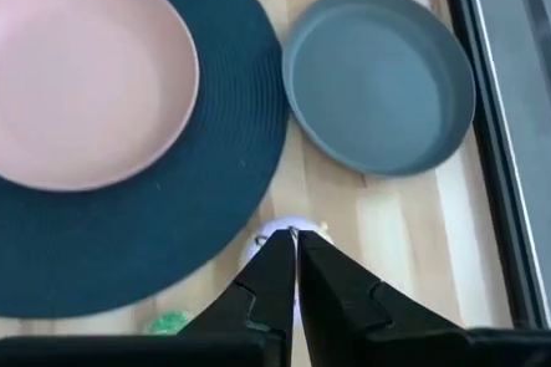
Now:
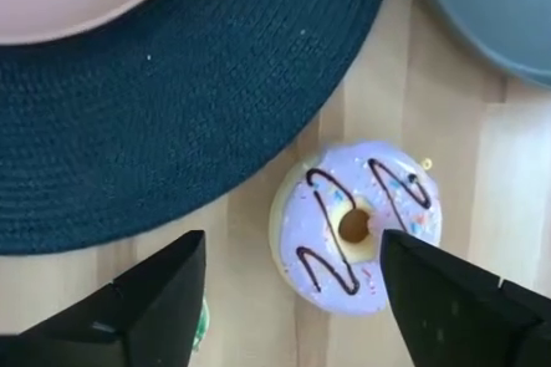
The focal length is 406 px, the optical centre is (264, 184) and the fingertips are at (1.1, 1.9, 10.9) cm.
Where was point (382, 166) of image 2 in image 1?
[296, 228]
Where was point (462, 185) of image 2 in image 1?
[351, 237]
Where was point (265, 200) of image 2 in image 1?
[234, 261]
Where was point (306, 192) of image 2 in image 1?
[256, 248]
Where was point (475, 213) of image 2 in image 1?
[362, 253]
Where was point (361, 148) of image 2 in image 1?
[284, 220]
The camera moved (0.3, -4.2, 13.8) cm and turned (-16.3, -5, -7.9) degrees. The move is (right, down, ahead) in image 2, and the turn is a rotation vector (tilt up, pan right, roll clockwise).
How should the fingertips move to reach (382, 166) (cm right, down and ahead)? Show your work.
In image 1: (296, 228)
Lens distortion: small
With the camera's turn undone = (296, 228) rotated by (16.3, 5, 7.9) degrees = (334, 118)
Shift in x = 334 - 382 = -48 px
Pixels from centre = 334 - 264 = 70 px
Depth = (focal length × move right - pixels from centre × move ahead) / shift = (406 × 0.3 - 70 × 13.8) / (-48) = (121.8 - 966) / (-48) = -844.2 / (-48) = 17.6 cm
Right of the camera = (x - centre x) × depth / focal length = (382 - 264) × 17.6 / 406 = 5.1 cm
Down from the camera = (y - centre y) × depth / focal length = (166 - 184) × 17.6 / 406 = -0.8 cm
Offset = (right, down, depth) - fingertips = (5.1, -0.8, 17.6) - (1.1, 1.9, 10.9) = (4.0, -2.7, 6.7) cm
Between the fingers? no
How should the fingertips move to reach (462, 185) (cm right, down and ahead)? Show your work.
In image 1: (351, 237)
Lens distortion: small
With the camera's turn undone = (351, 237) rotated by (16.3, 5, 7.9) degrees = (389, 135)
Shift in x = 389 - 462 = -73 px
Pixels from centre = 389 - 264 = 125 px
Depth = (focal length × move right - pixels from centre × move ahead) / shift = (406 × 0.3 - 125 × 13.8) / (-73) = (121.8 - 1725) / (-73) = -1603.2 / (-73) = 22.0 cm
Right of the camera = (x - centre x) × depth / focal length = (462 - 264) × 22.0 / 406 = 10.7 cm
Down from the camera = (y - centre y) × depth / focal length = (185 - 184) × 22.0 / 406 = 0.1 cm
Offset = (right, down, depth) - fingertips = (10.7, 0.1, 22.0) - (1.1, 1.9, 10.9) = (9.6, -1.8, 11.1) cm
Between the fingers? no
